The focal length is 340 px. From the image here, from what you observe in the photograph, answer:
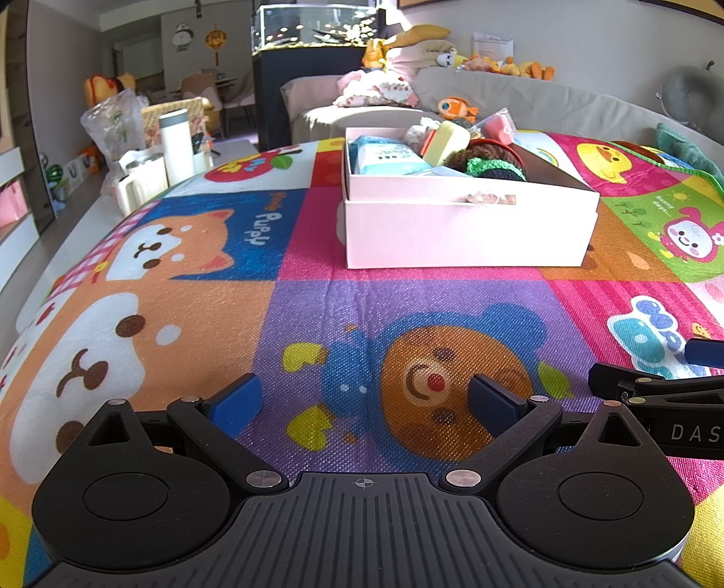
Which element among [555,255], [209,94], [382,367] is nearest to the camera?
[382,367]

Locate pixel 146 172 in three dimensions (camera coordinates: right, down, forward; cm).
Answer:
(-43.2, -25.2, 54.1)

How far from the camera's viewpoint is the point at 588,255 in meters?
0.26

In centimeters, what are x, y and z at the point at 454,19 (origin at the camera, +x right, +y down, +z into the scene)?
(53.7, -163.8, 142.1)

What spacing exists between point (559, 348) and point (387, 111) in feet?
5.12

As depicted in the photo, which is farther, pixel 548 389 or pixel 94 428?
pixel 548 389

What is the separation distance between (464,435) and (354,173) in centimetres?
21.8

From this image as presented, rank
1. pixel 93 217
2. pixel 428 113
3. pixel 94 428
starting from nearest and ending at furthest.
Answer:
pixel 94 428 < pixel 93 217 < pixel 428 113

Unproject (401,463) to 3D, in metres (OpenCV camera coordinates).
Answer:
(0.015, 0.066, 0.124)

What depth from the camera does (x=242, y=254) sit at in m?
0.25

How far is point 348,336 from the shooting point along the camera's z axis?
183 mm

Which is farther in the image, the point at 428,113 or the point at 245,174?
the point at 428,113

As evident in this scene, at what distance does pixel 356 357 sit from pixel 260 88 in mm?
2325

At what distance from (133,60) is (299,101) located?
418.6 centimetres

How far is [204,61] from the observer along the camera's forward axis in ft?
12.11

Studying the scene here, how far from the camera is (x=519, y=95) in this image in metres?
1.09

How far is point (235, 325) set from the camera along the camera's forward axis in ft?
0.61

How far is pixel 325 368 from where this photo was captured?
164 millimetres

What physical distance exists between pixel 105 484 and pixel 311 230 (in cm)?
25.6

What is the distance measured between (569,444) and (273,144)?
233.7 cm

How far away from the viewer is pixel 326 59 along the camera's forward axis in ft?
6.01

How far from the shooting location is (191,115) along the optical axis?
0.71m

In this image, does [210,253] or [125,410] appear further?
[210,253]
